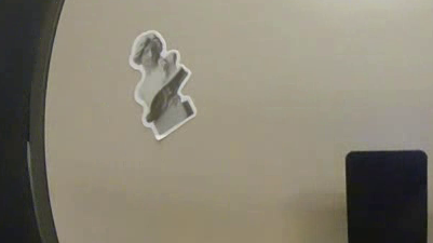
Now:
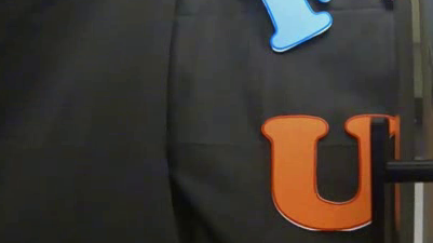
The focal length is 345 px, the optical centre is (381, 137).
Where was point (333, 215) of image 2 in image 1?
hidden
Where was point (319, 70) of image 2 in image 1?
hidden
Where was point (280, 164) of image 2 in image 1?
hidden
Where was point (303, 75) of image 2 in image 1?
hidden
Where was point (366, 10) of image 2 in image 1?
out of view
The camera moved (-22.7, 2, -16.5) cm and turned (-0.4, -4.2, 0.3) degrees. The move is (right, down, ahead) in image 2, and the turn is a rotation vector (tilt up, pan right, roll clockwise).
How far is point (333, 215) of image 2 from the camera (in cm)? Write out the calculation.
Same point in image 1: hidden, so can't triangulate
Depth by eye ≈ 78.6 cm
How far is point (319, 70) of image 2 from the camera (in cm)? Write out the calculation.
Same point in image 1: hidden, so can't triangulate
Depth by eye ≈ 80.4 cm
